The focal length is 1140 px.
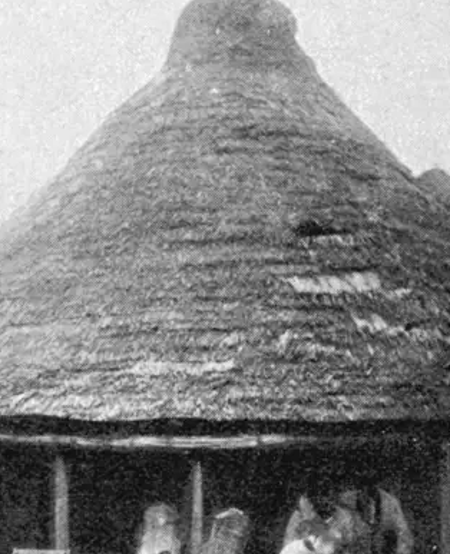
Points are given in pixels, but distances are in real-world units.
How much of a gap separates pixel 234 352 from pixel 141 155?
4347 millimetres

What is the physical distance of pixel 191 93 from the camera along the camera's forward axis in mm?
16323

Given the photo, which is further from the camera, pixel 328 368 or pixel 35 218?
pixel 35 218

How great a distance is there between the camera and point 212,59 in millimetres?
17174

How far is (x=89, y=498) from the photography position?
13.3 m

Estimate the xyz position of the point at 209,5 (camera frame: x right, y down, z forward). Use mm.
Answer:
(-237, -4149, 17740)

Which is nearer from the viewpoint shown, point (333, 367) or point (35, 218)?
point (333, 367)

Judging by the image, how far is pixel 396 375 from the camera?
480 inches

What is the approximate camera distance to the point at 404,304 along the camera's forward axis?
525 inches

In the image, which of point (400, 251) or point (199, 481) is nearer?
point (199, 481)

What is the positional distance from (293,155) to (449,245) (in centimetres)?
238

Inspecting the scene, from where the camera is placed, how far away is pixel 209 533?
11.6 meters

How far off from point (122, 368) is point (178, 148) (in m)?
4.14

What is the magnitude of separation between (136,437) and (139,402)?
37 cm

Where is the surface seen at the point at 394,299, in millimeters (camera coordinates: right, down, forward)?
(1950, 267, 13296)

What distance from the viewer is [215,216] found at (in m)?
13.9

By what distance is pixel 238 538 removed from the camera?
11.4m

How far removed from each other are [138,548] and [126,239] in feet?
13.3

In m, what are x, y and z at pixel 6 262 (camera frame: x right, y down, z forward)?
(-2.94, -0.20, 15.30)

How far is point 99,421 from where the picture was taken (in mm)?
11664

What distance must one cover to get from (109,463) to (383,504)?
10.9ft
